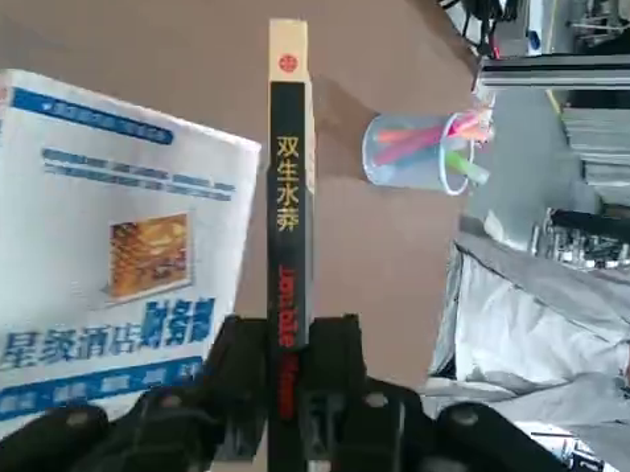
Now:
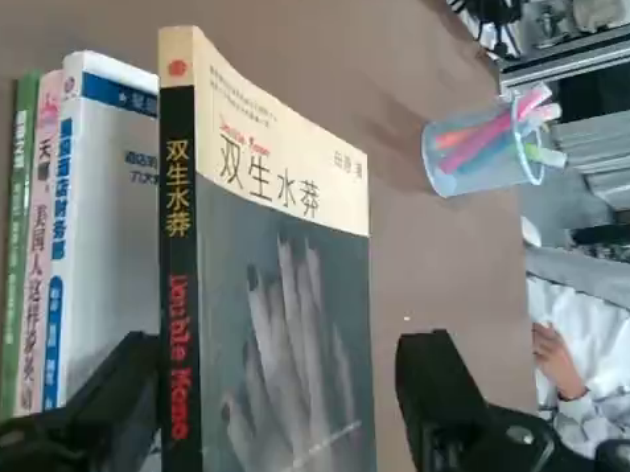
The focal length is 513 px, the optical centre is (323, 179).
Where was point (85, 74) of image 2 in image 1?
[14, 88]
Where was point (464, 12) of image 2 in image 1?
[456, 6]
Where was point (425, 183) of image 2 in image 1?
[359, 170]
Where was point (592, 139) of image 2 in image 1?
[599, 130]
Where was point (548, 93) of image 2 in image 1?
[485, 117]
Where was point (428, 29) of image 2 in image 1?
[405, 25]
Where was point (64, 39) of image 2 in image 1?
[18, 33]
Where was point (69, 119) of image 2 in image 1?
out of view
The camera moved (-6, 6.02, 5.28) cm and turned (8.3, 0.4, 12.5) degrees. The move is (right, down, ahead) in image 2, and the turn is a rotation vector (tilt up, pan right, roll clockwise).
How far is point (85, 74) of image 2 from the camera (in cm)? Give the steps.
In image 1: (14, 88)
Lens distortion: small
Without the rotation = (14, 88) rotated by (-8.3, -0.4, -12.5) degrees = (7, 231)
Shift in y = 231 - 74 = 157 px
Pixels from centre = 231 - 179 = 52 px
Depth = (focal length · move down - pixels from centre · move ahead) / shift = (513 · 6.02 - 52 · 5.28) / 157 = (3088.26 - 274.56) / 157 = 2813.7 / 157 = 17.9 cm
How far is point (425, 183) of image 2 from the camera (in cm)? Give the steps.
In image 1: (359, 170)
Lens distortion: small
Without the rotation = (359, 170) rotated by (-8.3, -0.4, -12.5) degrees = (361, 237)
Shift in x = 361 - 425 = -64 px
Pixels from centre = 361 - 323 = 38 px
Depth = (focal length · move right - pixels from centre · move ahead) / shift = (513 · (-6) - 38 · 5.28) / (-64) = (-3078 - 200.64) / (-64) = -3278.64 / (-64) = 51.2 cm
